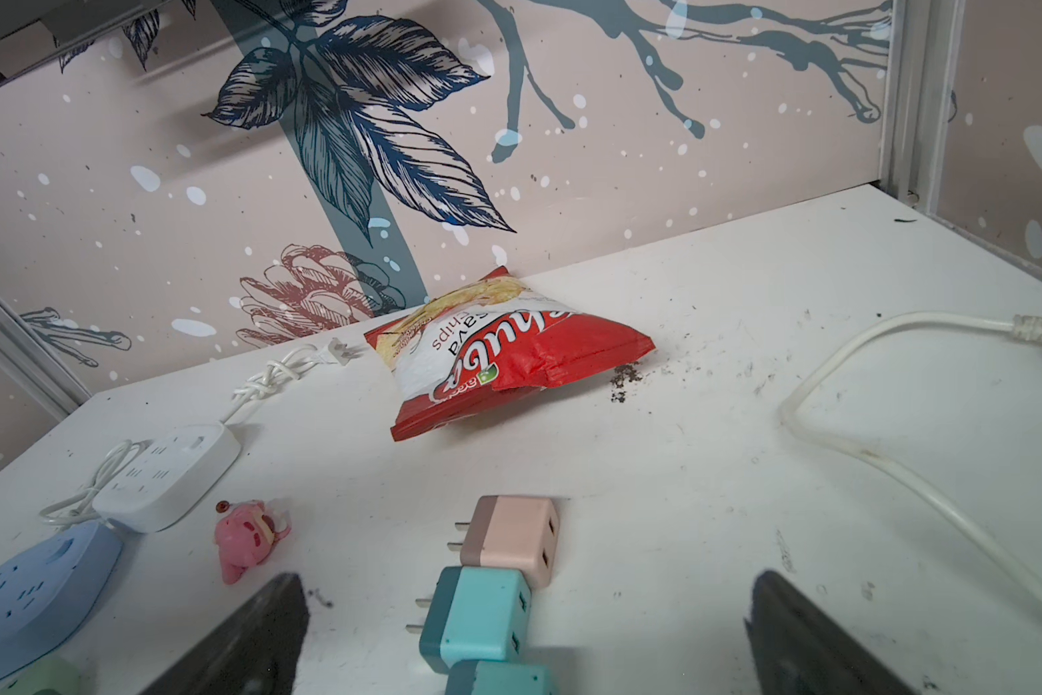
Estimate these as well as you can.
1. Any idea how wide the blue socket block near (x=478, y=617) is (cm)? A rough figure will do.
5 centimeters
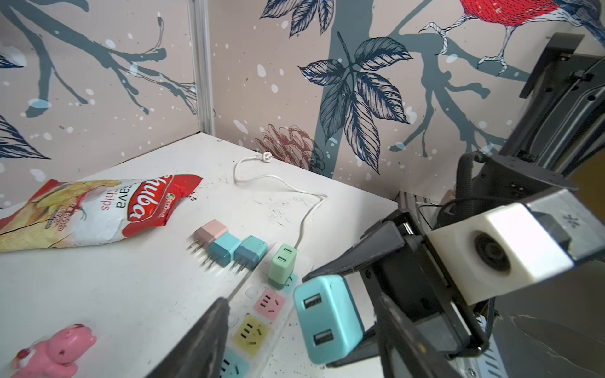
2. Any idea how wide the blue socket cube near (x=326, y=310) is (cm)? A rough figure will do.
4 centimeters
